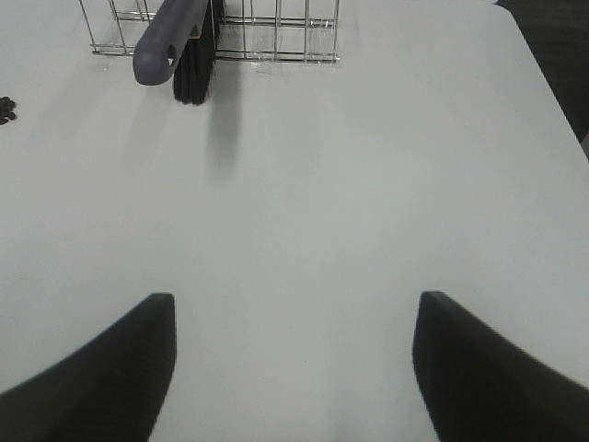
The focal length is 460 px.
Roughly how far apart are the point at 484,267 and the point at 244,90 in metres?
0.321

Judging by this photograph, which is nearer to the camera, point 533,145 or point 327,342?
point 327,342

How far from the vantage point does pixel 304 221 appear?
42.1cm

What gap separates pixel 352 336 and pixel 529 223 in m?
0.206

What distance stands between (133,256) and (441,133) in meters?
0.336

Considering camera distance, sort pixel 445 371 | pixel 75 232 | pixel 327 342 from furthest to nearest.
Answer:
pixel 75 232, pixel 327 342, pixel 445 371

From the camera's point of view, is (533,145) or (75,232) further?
(533,145)

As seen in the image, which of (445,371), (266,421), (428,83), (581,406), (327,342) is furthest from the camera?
(428,83)

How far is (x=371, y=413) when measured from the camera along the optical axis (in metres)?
0.321

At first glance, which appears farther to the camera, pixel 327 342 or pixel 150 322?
pixel 327 342

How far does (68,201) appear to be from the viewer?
1.398 ft

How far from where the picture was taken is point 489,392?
0.086 metres

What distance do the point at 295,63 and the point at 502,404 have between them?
0.534 m

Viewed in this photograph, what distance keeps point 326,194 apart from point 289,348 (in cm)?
15.4

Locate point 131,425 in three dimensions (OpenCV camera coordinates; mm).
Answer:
(-32, 43, 92)

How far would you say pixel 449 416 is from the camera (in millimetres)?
100

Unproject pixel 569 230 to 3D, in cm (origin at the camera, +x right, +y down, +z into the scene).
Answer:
(25.1, 2.3, 42.4)

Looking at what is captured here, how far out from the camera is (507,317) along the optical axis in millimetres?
369

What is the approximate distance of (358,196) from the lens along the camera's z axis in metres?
0.441

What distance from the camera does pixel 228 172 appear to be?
1.493ft

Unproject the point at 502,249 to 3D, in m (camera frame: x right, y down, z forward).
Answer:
(0.183, 0.039, 0.409)

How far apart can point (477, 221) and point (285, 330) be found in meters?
0.206

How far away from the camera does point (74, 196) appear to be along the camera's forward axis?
16.93 inches
